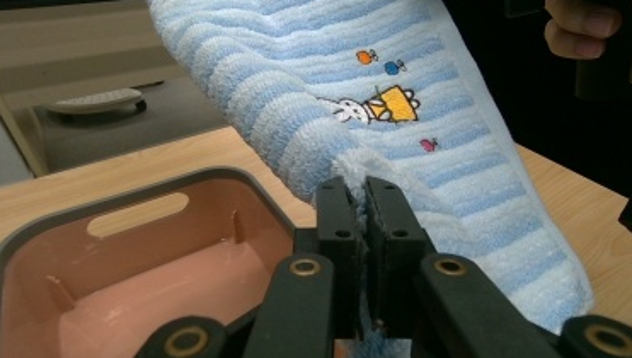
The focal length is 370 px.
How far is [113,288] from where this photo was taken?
0.332 metres

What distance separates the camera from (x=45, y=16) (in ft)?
3.664

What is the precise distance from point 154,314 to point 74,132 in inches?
67.22

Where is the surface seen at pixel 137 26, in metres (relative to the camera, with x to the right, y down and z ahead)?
(-0.610, -0.520, 1.269)

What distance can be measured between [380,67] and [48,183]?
0.456 metres

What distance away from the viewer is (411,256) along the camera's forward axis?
0.253 ft

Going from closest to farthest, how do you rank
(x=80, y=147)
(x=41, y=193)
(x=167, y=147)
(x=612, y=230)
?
1. (x=612, y=230)
2. (x=41, y=193)
3. (x=167, y=147)
4. (x=80, y=147)

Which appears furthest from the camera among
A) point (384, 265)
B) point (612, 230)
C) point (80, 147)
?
point (80, 147)

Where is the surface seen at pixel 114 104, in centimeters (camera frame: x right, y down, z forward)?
(-95.0, -35.0, 175.2)

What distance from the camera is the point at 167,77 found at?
1.419 meters

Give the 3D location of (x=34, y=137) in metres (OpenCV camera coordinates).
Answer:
(-1.101, -0.164, 1.446)

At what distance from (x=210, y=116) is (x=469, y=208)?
1.785m

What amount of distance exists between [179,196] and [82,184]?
0.424 ft

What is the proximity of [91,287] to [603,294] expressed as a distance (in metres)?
0.472

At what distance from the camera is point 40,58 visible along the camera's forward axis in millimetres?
1162

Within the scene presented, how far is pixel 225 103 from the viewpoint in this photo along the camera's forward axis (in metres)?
0.154

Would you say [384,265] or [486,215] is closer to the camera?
[384,265]

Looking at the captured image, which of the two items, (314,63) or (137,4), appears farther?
(137,4)

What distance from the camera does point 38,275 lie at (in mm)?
283

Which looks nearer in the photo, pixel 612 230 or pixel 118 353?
pixel 118 353

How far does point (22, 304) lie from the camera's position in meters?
0.255

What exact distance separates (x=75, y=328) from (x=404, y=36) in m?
0.332

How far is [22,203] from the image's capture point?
0.428m
